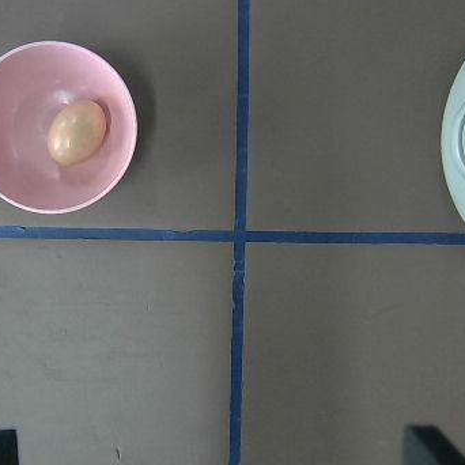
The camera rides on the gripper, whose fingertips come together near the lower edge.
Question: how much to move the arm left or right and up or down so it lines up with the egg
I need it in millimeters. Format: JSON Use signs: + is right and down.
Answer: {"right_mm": -78, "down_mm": -89}

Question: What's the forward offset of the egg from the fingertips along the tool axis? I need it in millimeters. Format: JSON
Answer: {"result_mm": 362}

